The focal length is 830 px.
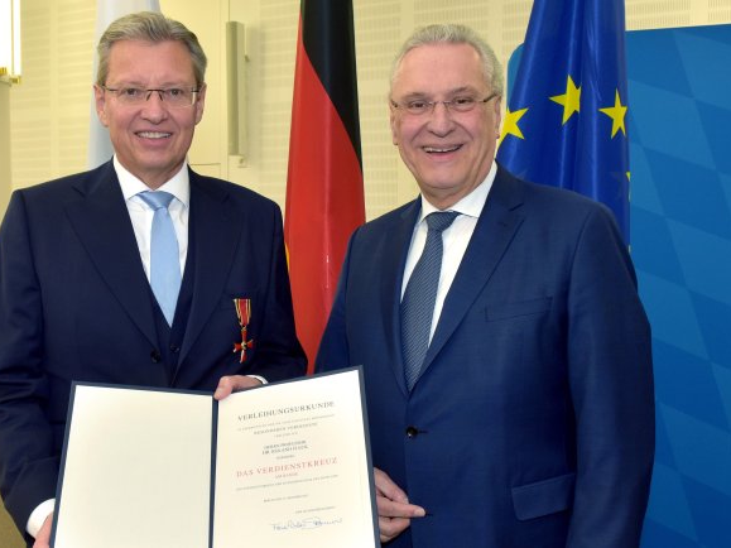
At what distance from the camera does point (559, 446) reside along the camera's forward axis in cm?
170

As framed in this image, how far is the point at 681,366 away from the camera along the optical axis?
14.2 ft

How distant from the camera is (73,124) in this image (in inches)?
295

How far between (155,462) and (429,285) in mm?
668

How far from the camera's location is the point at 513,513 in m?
1.66

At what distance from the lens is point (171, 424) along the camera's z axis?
166 cm

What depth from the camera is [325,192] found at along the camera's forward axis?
3513 mm

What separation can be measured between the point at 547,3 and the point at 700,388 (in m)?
2.27

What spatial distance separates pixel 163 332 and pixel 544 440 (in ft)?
2.84

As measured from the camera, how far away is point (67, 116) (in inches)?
296

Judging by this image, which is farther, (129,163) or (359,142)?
(359,142)

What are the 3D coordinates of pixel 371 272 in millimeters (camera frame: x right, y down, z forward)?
(15, -4, 1934)

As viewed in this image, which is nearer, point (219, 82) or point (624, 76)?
point (624, 76)

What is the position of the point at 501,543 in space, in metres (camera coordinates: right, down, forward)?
(0.27, 0.54, 1.67)

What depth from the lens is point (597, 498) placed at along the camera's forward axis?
1.59 meters

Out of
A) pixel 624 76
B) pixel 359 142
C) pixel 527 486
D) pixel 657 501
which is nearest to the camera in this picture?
pixel 527 486

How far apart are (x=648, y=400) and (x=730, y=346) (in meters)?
2.84

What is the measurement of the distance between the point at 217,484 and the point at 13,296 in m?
0.63

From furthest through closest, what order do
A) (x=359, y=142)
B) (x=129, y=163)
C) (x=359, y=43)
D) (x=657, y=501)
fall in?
1. (x=359, y=43)
2. (x=657, y=501)
3. (x=359, y=142)
4. (x=129, y=163)

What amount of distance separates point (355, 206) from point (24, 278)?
75.9 inches

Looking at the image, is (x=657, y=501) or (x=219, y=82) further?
(x=219, y=82)

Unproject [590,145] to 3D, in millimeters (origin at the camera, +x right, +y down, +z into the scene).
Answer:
(787, -449, 2928)

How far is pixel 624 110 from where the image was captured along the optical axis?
2.99 meters
